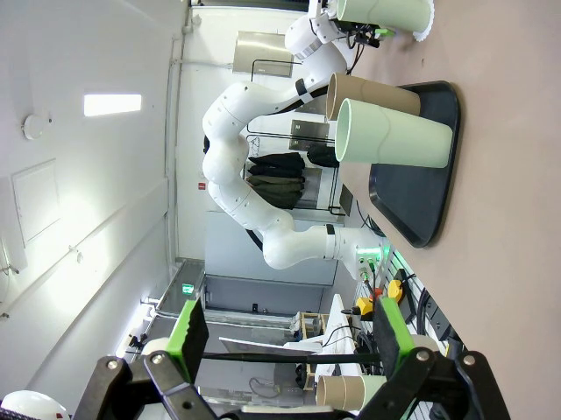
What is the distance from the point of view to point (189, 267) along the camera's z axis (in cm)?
516.4

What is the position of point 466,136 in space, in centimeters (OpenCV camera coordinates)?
(24.5, -11.0, 36.3)

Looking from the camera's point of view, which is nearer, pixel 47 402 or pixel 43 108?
pixel 47 402

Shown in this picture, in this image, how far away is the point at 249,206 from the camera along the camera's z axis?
898 mm

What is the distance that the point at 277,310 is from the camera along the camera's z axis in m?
4.93

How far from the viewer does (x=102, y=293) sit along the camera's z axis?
2.80 meters

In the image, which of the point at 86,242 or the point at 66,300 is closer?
the point at 66,300

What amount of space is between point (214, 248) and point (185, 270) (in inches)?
29.03

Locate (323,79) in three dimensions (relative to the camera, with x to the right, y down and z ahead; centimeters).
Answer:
(9.4, -32.3, 68.3)

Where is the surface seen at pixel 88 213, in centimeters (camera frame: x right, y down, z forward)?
(-170.3, -4.3, 244.5)

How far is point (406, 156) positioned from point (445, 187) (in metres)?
0.07

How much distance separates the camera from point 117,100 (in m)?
2.71

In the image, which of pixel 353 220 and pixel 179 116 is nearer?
pixel 353 220

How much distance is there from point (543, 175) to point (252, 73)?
4.47m

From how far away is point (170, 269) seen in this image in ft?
16.44

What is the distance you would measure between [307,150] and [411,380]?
4.37m

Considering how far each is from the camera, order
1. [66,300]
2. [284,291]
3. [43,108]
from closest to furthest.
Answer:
[43,108], [66,300], [284,291]

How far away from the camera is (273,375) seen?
10.458ft

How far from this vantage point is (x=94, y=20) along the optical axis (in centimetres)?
199.6

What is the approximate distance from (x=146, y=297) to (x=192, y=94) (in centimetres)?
299.8

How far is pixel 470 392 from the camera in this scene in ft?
0.25

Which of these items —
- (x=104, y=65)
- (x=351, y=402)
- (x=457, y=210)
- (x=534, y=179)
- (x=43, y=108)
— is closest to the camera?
(x=534, y=179)

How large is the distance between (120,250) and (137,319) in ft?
3.84
